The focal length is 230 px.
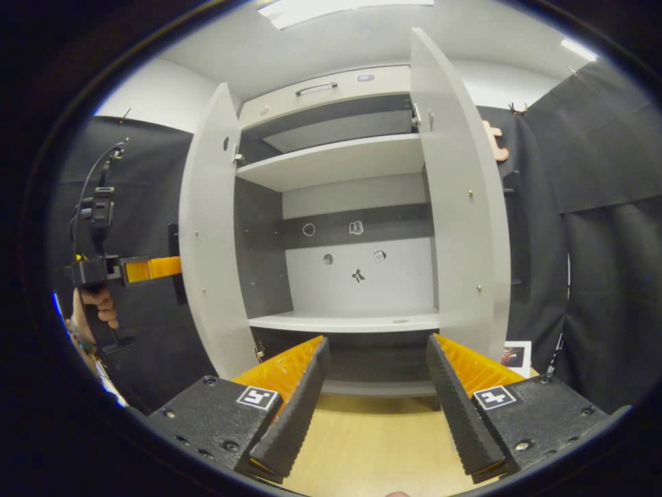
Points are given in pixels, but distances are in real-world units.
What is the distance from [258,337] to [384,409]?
434 millimetres

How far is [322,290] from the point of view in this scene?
75.9 centimetres

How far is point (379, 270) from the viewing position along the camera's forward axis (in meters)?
0.69

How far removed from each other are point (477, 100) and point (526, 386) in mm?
1450

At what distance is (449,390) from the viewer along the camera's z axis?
0.07 meters

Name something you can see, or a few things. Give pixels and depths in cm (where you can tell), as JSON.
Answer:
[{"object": "white back panel", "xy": [360, 276], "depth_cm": 71.5}, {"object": "light wooden floor", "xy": [374, 442]}]

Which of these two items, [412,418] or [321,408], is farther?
[321,408]

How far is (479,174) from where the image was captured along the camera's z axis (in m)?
0.14

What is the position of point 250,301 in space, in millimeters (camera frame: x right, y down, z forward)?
(-222, 159, 557)

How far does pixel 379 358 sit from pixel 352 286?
0.29 metres

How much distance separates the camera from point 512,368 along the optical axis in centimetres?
35.7

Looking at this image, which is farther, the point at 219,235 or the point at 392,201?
the point at 392,201

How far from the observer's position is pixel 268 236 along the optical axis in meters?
0.69

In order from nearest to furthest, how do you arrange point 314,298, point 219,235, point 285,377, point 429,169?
1. point 285,377
2. point 429,169
3. point 219,235
4. point 314,298

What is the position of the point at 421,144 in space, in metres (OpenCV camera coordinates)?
(0.187, -0.264, 0.409)

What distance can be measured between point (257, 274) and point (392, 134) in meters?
0.64

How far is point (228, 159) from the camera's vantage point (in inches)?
18.82

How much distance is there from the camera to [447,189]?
0.25m
